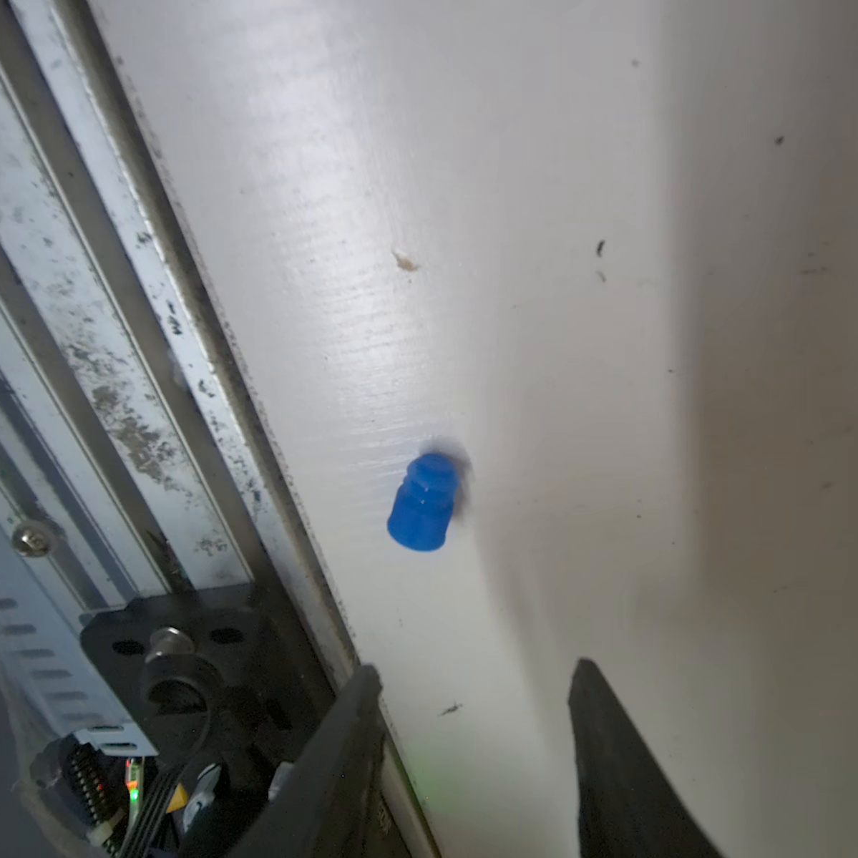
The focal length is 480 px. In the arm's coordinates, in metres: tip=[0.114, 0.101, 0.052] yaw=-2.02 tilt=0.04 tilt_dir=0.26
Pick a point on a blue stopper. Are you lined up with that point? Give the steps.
Blue stopper: pixel (421, 511)
Going straight down, the gripper lands at: (471, 527)
Gap right in the picture ≈ -0.012 m
Gap up in the picture ≈ 0.016 m
Picture right, in the arm's axes = (cos(yaw), sin(yaw)) = (cos(-2.02), sin(-2.02)) = (-0.434, -0.901)
Picture up, in the arm's axes = (-sin(yaw), cos(yaw)) = (0.901, -0.434)
Move = gap right × picture right + gap up × picture up = -0.012 × (-0.434, -0.901) + 0.016 × (0.901, -0.434) = (0.020, 0.004) m
Target = tip + move = (0.114, 0.101) + (0.020, 0.004) = (0.134, 0.105) m
Length of the move = √(0.020² + 0.004²) = 0.02040 m
Lined up (within 0.02 m)? 0.02040 ≥ 0.02, so no
